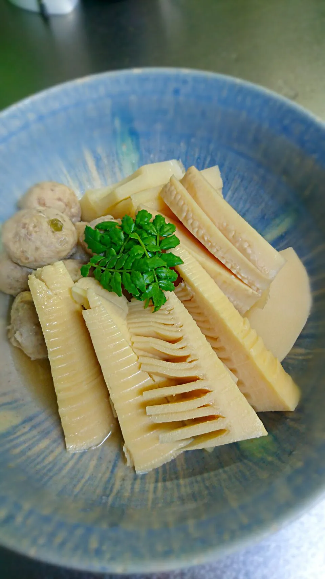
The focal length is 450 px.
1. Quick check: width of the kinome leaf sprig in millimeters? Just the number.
33
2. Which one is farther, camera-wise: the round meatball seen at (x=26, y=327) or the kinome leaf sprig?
round meatball
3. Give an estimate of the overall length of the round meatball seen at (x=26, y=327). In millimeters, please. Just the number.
29
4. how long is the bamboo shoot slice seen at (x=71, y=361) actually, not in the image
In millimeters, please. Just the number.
72
